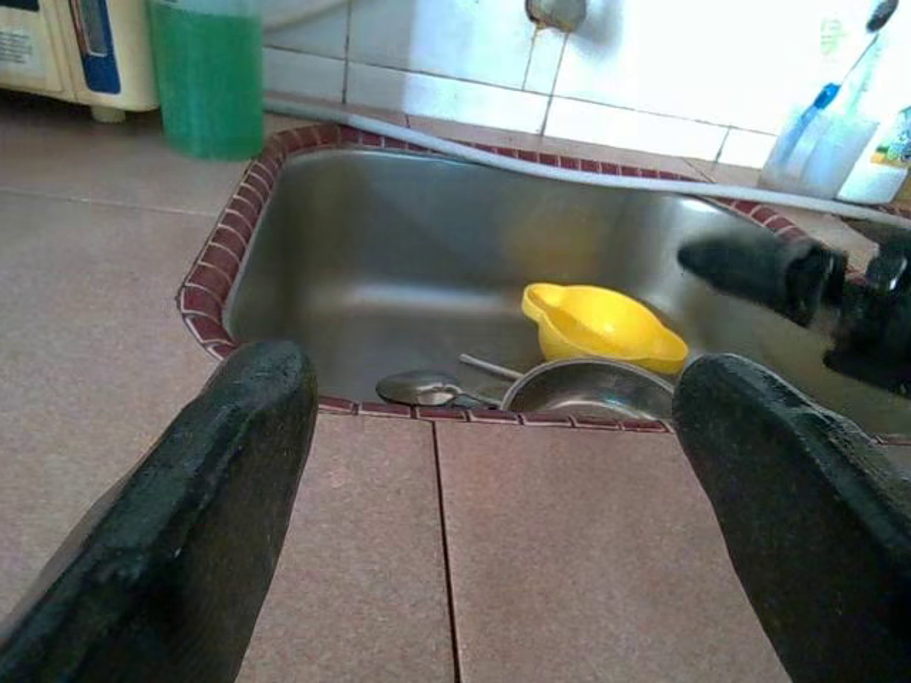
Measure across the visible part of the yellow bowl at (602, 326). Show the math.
Actual span ~ 12.5 cm
Edge pixels: (530, 318), (678, 336)
Span in pixels = sqrt((678 - 530)**2 + (336 - 318)**2) = 149 px
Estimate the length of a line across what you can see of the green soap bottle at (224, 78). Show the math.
Actual span ~ 5.7 cm
Edge pixels: (157, 80), (261, 78)
Span in pixels = sqrt((261 - 157)**2 + (80 - 78)**2) = 104 px
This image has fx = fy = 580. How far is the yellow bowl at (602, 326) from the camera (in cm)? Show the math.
Distance from the camera = focal length * actual span / span in pixels = 580 * 12.5 / 149 = 48.7 cm
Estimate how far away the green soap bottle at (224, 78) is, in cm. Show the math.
Distance from the camera = focal length * actual span / span in pixels = 580 * 5.7 / 104 = 31.8 cm
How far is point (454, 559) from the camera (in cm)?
15.7
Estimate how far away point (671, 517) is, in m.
0.186
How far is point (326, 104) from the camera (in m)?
0.493
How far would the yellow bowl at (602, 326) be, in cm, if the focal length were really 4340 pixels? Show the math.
Distance from the camera = focal length * actual span / span in pixels = 4340 * 12.5 / 149 = 364.1 cm
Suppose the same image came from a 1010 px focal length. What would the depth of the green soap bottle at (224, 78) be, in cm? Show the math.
Distance from the camera = focal length * actual span / span in pixels = 1010 * 5.7 / 104 = 55.4 cm
